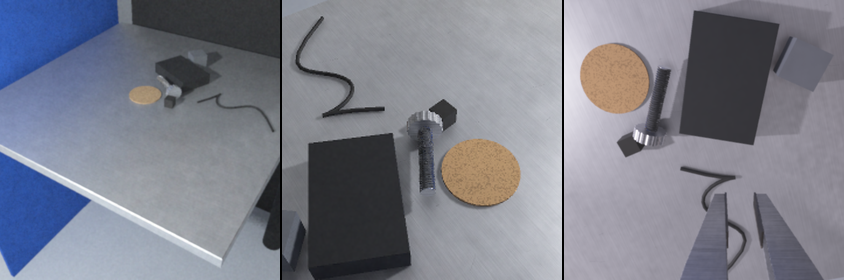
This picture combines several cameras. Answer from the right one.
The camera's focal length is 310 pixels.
what depth is the cube near <802, 63> at
[A] 623 millimetres
[B] 1004 millimetres
[C] 387 millimetres
[C] 387 millimetres
Is the gap between the camera and the spot at pixel <785, 170> smaller than 1000 millimetres?
[A] No
[B] Yes
[B] Yes
depth from camera for the coaster near <614, 78>
[A] 726 millimetres
[B] 291 millimetres
[C] 184 millimetres
[D] 460 millimetres
[D] 460 millimetres
The spot at pixel <808, 213> is further than the box near <727, 76> by how much?
[A] 500 millimetres
[B] 300 millimetres
[C] 108 millimetres
[D] 180 millimetres
[C] 108 millimetres
Work out how far the block near <629, 145> is from the camera's viewpoint.
[A] 471 millimetres
[B] 877 millimetres
[C] 1633 millimetres
[A] 471 millimetres
So which is further, the spot at pixel <649, 29> or the spot at pixel <842, 255>?
[A] the spot at pixel <649, 29>
[B] the spot at pixel <842, 255>
[B] the spot at pixel <842, 255>
Tell me if the bolt near <651, 128> is beyond 900 millimetres from the camera.
[A] Yes
[B] No
[B] No
